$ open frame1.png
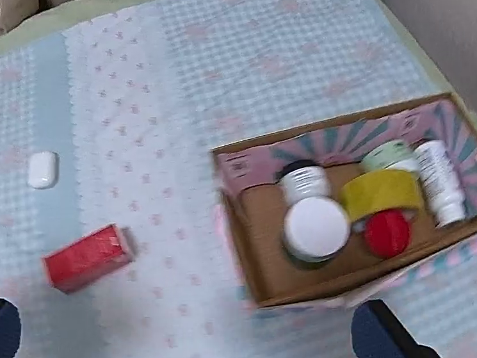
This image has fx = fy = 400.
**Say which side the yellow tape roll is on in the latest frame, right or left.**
right

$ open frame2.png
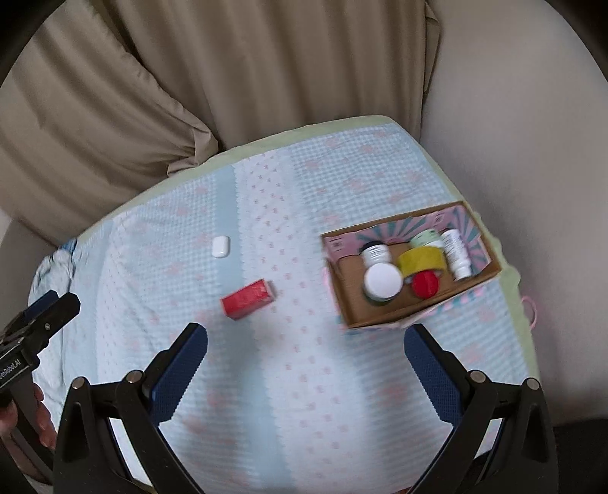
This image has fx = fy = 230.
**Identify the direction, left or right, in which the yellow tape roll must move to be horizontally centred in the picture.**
left

